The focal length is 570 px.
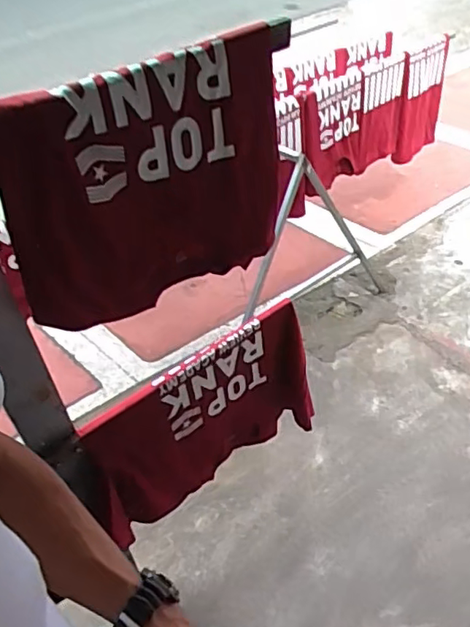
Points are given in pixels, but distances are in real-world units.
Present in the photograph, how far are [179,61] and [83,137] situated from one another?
0.502 ft

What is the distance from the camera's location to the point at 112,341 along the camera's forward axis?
7.094 feet

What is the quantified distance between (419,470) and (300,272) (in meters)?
1.131

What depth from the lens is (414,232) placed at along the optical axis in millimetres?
2618

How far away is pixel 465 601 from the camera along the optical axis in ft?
4.583

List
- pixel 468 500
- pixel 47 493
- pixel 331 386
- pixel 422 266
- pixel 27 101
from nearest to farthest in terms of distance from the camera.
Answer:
pixel 47 493, pixel 27 101, pixel 468 500, pixel 331 386, pixel 422 266

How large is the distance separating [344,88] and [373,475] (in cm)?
138.5

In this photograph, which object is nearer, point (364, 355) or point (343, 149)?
point (364, 355)

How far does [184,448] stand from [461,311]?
1494 millimetres

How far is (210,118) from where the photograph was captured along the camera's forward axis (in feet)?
2.514

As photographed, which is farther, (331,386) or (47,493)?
(331,386)

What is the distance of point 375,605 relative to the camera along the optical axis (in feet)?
4.612

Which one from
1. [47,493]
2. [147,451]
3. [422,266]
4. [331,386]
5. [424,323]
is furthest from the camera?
[422,266]

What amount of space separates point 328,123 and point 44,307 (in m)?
1.719

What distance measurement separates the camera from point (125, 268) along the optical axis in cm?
76.4

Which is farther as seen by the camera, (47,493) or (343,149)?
(343,149)

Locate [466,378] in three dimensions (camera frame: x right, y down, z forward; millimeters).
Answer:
(794, 224, 1936)

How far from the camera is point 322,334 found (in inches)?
86.94

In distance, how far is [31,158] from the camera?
628 mm

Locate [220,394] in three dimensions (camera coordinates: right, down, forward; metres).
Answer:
(-0.030, 0.162, 1.141)

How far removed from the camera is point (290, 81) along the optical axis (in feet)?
7.742

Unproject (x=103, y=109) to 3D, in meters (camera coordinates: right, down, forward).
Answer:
(-0.148, -0.230, 0.663)

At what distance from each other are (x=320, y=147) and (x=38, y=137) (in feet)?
5.692
